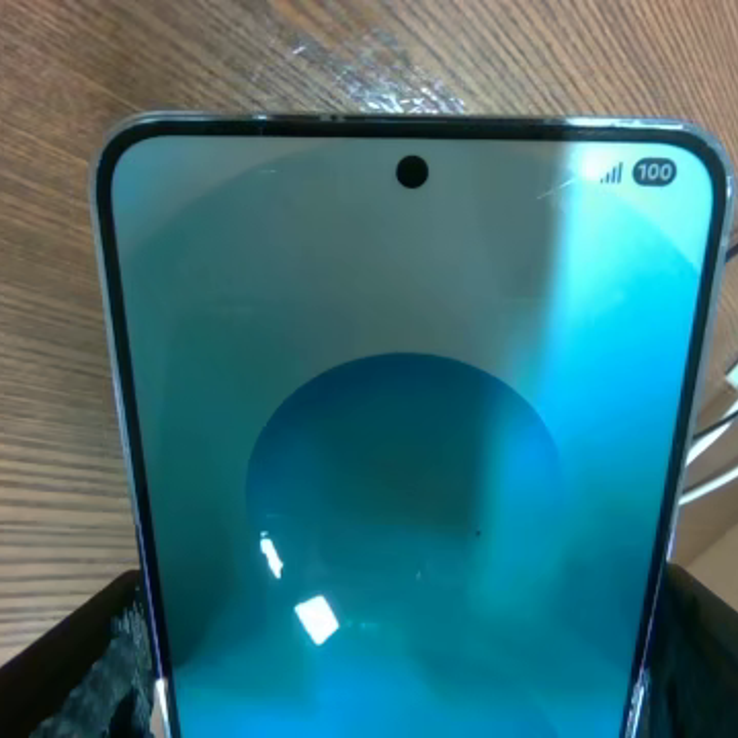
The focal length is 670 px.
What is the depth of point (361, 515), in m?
0.084
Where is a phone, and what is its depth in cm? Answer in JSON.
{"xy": [408, 290], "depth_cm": 7.5}
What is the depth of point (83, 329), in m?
0.160
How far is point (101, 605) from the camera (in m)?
0.079
